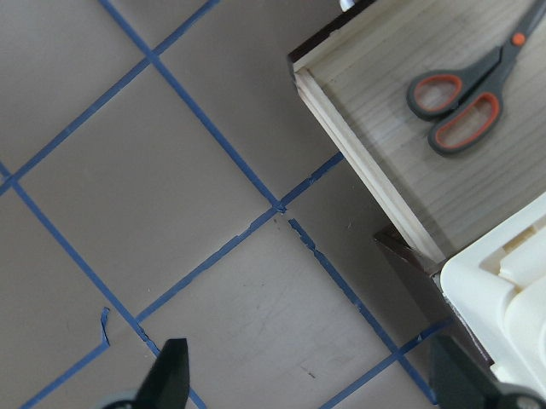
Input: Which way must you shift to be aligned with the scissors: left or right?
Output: right
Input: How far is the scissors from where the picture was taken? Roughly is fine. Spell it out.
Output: three hundred forty-nine millimetres
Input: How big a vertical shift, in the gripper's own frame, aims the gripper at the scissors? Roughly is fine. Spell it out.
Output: one hundred thirty-two millimetres up
